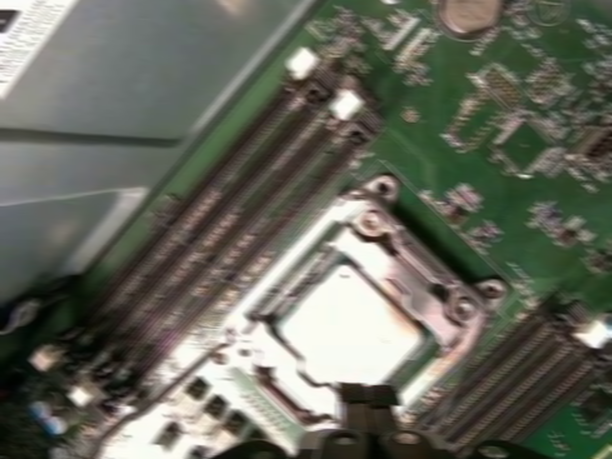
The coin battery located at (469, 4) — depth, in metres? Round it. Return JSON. {"result_m": 0.16}
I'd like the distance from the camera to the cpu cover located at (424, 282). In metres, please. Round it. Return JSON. {"result_m": 0.18}
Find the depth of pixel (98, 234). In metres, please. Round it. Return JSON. {"result_m": 0.20}
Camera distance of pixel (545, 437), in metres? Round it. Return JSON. {"result_m": 0.18}
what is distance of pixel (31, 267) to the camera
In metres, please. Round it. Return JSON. {"result_m": 0.17}
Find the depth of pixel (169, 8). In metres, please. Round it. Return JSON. {"result_m": 0.11}
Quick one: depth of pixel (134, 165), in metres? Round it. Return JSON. {"result_m": 0.16}
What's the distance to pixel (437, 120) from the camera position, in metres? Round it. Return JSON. {"result_m": 0.17}
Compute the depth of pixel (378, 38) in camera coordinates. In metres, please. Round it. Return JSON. {"result_m": 0.17}
